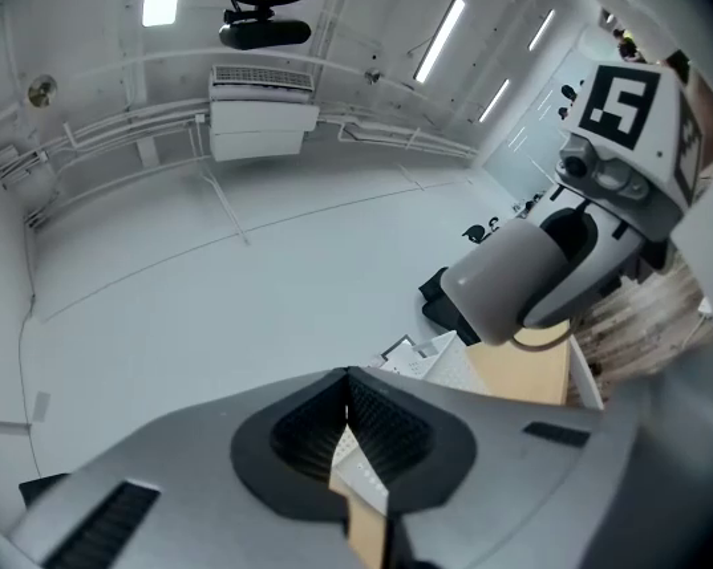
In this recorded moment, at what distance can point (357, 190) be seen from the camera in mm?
2057

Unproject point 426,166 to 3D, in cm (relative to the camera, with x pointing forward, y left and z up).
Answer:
(333.1, -135.7, 219.3)

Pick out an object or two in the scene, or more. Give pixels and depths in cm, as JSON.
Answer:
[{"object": "cup", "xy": [517, 285], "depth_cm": 14.1}]

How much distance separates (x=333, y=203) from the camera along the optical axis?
1.798 meters

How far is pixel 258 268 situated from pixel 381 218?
1.294 meters

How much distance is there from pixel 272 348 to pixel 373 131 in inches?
99.14

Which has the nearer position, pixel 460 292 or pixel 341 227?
pixel 460 292

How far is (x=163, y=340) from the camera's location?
0.781m

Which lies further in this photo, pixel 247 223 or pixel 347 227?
pixel 347 227

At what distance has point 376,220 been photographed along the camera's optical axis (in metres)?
1.891

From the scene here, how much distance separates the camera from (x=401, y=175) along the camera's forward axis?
266.9 cm

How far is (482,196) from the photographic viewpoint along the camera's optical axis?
3.745m

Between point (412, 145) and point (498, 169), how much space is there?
346.2cm

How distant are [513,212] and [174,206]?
245.31 inches

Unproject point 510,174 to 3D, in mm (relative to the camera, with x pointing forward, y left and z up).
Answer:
(4118, -4055, 2760)

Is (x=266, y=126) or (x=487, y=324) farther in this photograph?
(x=266, y=126)

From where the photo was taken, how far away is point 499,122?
3606mm

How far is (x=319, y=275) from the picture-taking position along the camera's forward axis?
1.355 m
